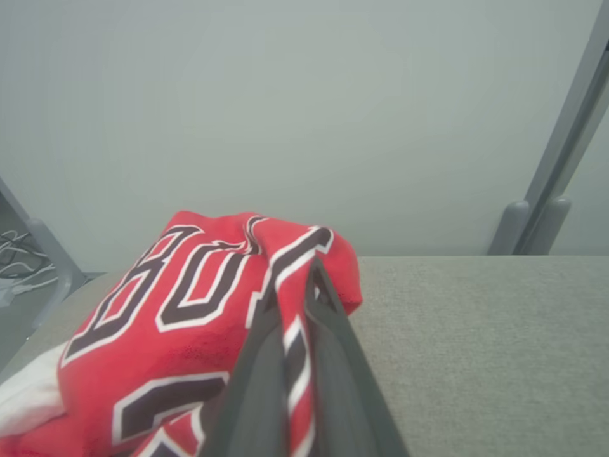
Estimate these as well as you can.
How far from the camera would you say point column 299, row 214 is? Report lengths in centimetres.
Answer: 57.9 cm.
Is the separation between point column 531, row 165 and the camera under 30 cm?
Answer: No.
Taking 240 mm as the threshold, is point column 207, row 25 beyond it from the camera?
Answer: Yes.
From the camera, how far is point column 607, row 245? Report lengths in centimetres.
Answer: 59.3 cm.
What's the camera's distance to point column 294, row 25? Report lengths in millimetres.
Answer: 401 mm.
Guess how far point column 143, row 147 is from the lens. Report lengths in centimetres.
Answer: 51.9 cm.
